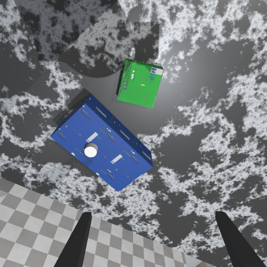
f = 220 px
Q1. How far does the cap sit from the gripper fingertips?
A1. ~0.209 m

